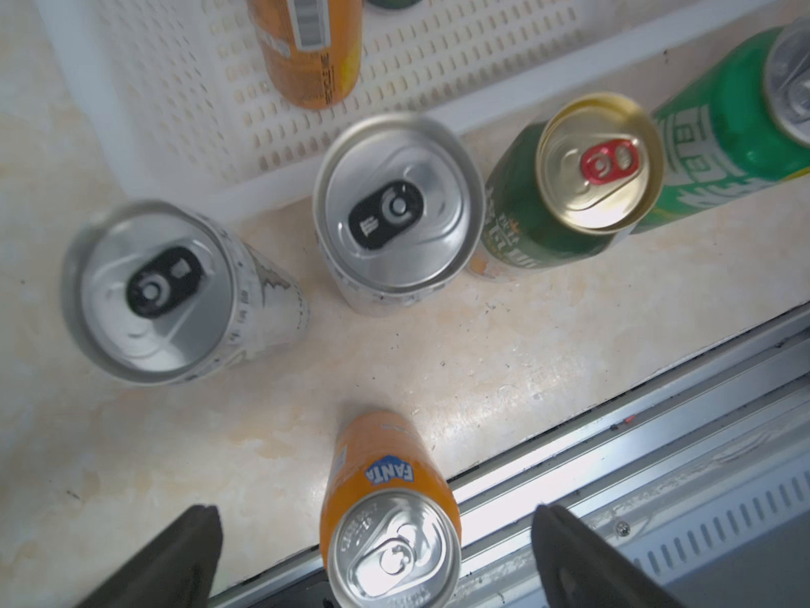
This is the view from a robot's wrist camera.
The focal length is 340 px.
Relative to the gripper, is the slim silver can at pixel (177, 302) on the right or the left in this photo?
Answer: left
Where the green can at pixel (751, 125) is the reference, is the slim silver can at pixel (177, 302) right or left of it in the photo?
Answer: left
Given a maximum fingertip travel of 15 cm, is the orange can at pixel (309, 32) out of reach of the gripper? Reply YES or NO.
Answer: YES
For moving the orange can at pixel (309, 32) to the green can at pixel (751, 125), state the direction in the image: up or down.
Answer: down
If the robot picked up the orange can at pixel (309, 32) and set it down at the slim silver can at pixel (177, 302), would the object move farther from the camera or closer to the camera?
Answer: closer
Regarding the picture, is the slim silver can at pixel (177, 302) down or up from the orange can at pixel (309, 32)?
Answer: down
